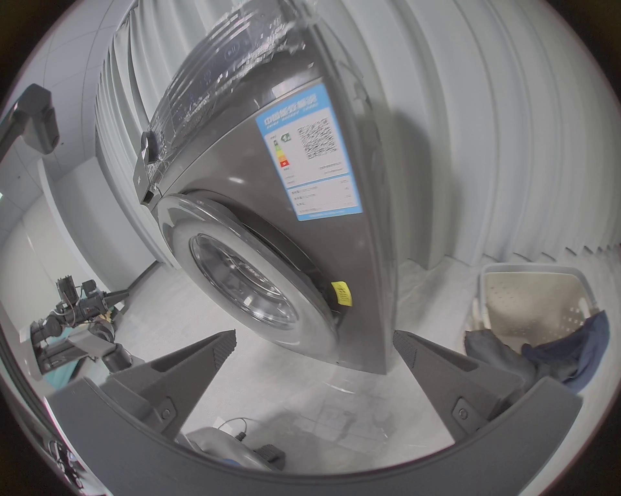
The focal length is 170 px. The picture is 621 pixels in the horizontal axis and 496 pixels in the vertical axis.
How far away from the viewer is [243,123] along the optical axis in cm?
12.7

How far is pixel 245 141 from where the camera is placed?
0.139 meters

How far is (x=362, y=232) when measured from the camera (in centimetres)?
15.8

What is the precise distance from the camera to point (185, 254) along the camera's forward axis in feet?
1.193

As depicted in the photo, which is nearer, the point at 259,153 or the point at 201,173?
the point at 259,153

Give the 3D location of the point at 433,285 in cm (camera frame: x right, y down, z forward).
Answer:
(55.9, 17.0, 65.5)

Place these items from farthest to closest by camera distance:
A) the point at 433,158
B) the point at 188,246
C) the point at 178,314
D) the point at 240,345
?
the point at 178,314 → the point at 240,345 → the point at 433,158 → the point at 188,246

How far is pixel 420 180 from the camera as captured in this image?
53.6 cm

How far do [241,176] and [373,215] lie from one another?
14.4cm

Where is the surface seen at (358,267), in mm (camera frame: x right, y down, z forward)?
(55, 23, 190)

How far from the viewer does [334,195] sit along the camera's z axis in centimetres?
14.5

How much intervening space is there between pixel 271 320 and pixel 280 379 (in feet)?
1.154

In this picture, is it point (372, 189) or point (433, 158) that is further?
point (433, 158)

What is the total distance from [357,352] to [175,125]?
1.813 ft

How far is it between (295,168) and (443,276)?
0.853 metres

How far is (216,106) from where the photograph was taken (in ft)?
0.385

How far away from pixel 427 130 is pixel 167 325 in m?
2.050

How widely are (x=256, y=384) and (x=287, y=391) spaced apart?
0.510 feet

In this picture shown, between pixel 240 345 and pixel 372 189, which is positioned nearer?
pixel 372 189

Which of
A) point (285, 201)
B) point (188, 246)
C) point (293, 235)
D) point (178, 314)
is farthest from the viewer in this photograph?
point (178, 314)

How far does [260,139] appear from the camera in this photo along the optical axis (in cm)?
13.3

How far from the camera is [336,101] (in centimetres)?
9.7

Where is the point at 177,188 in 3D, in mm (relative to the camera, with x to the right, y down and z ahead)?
(-229, -102, 233)
